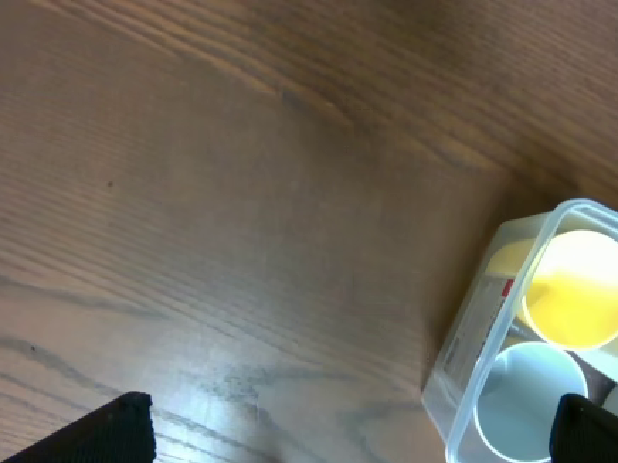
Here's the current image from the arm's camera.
Distance of the whitish cup at x=536, y=374 from the lens?
Answer:
311 mm
In order to align with the whitish cup at x=536, y=374, should the arm translate left or right?
Answer:
right
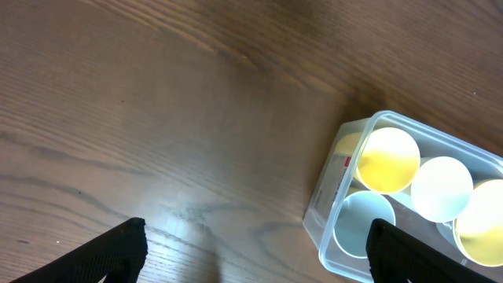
Distance of the container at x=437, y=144 from the lens?
Answer:
308 mm
In order to align with the container, should the arm translate left or right?
Answer:
right
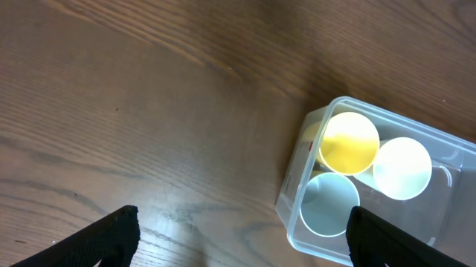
Distance of the white cup at x=397, y=176 from the lens?
Answer:
290 mm
In order to align with the white cup at x=397, y=176, should the arm translate left or right?
Answer:
right
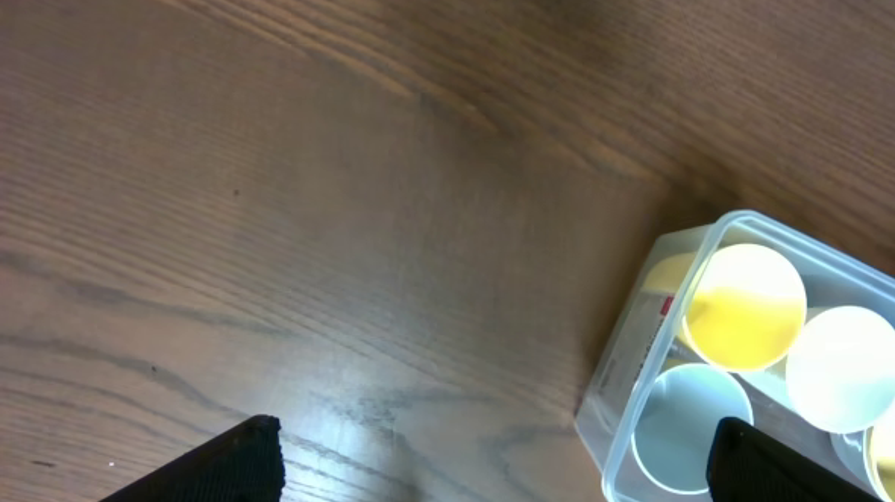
Distance of the container at x=844, y=282 from the lens?
Answer:
313 mm
In order to align with the container at x=844, y=282, should the arm translate left or right?
Answer:
right
